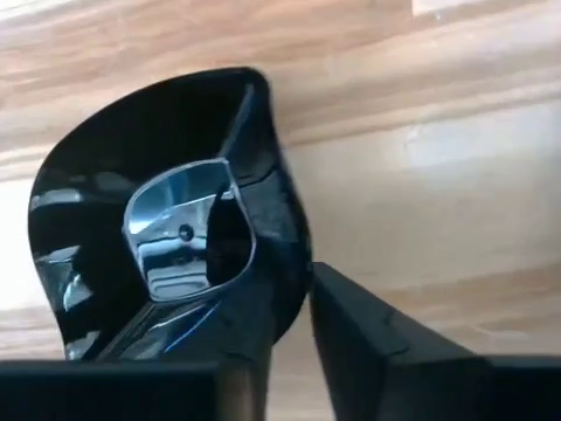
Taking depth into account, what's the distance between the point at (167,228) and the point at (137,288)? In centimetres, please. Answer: 1.8 centimetres
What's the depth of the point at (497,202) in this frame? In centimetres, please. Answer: 12.0 centimetres
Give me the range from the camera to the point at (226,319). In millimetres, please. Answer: 70 millimetres
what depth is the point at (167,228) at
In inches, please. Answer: 3.9 inches
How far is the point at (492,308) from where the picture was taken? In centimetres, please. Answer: 12.3 centimetres
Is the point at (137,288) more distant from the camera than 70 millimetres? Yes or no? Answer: Yes
